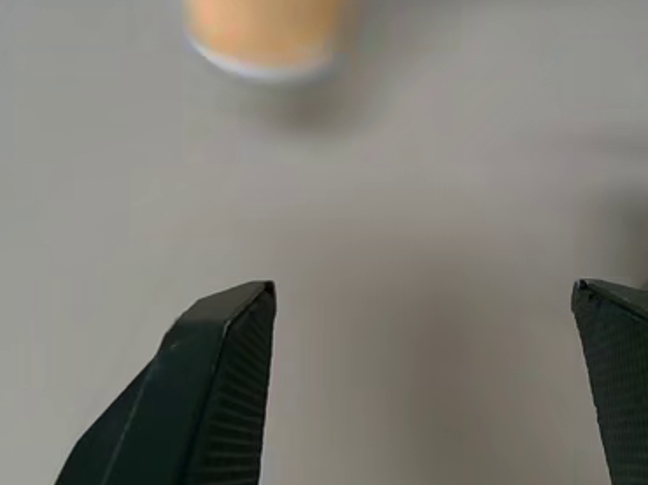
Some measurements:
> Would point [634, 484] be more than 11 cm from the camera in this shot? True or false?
false
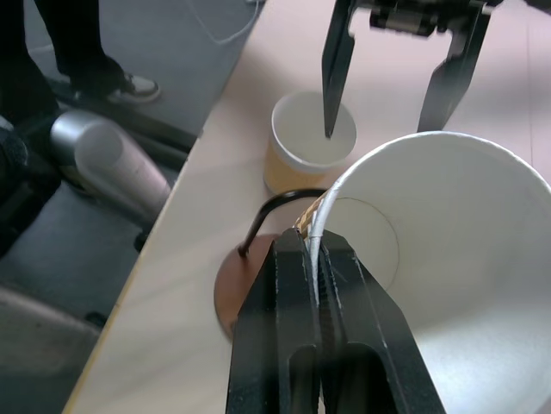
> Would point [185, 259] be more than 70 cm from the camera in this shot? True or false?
false
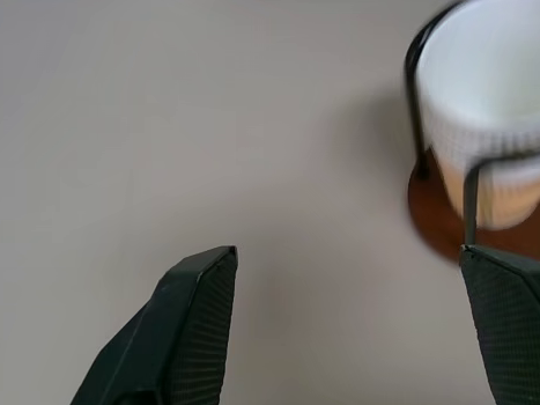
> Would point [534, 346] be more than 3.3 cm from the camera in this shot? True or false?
true
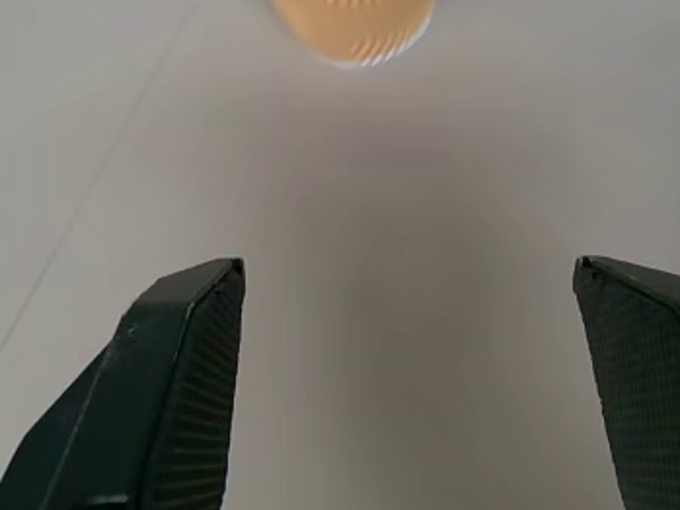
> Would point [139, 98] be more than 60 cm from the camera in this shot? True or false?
false
